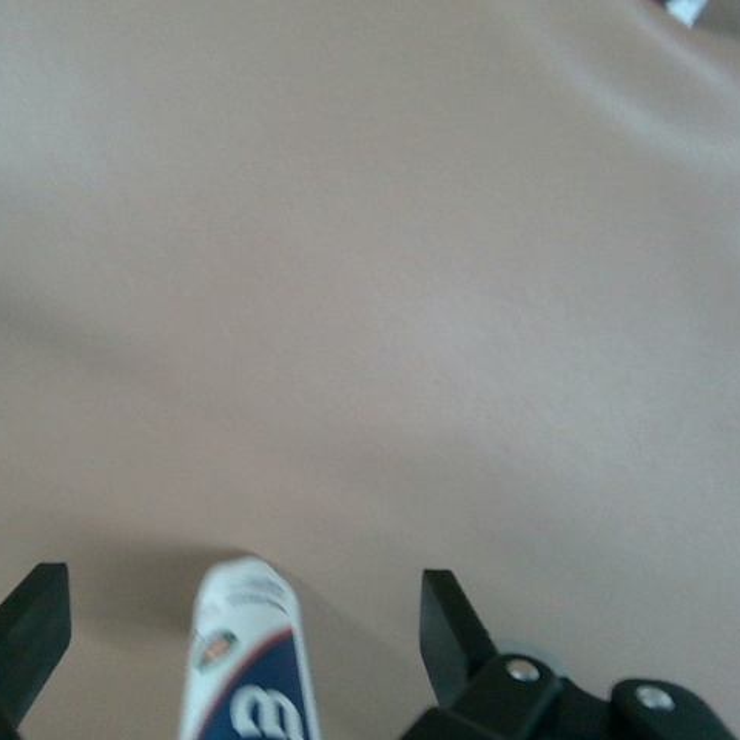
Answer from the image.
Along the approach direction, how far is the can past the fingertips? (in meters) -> 0.131 m.
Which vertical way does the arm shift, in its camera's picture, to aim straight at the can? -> Down.
